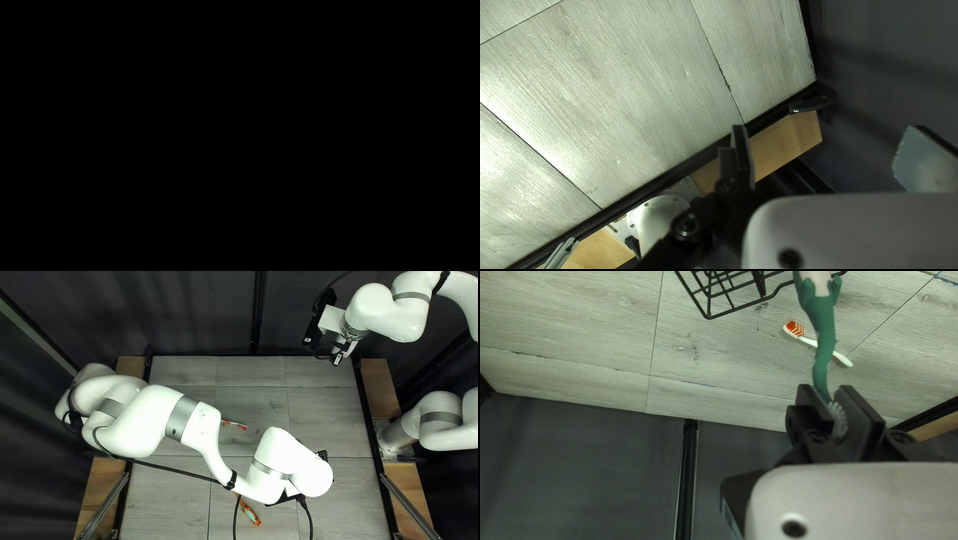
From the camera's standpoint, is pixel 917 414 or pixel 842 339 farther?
pixel 917 414

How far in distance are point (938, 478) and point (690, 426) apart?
695 millimetres

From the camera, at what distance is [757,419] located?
2.137 ft

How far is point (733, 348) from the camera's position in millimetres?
428

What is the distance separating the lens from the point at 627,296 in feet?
1.128

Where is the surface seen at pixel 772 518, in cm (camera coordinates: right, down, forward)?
(1.4, 2.9, 6.9)

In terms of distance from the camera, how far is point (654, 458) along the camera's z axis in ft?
2.268

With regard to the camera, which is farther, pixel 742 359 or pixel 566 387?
pixel 566 387

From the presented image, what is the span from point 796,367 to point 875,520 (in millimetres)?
427

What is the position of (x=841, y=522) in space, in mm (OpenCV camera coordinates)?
(30, 29, 66)

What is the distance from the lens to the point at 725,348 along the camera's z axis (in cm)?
42.9

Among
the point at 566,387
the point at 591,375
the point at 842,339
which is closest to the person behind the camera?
the point at 842,339

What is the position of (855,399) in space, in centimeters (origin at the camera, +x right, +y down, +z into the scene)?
(6.9, -0.3, 13.5)

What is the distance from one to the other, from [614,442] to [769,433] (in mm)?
424

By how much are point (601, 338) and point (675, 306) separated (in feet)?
0.446

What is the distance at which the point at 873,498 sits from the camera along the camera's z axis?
0.071 m

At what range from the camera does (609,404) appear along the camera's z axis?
1.957 ft

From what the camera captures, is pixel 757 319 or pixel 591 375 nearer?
pixel 757 319

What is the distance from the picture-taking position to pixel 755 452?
2.457ft

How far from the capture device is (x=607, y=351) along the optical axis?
0.441 m

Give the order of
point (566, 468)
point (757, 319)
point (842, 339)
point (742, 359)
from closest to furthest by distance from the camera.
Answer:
point (757, 319)
point (842, 339)
point (742, 359)
point (566, 468)

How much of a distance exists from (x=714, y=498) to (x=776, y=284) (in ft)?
1.733

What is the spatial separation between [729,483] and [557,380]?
1.718 ft
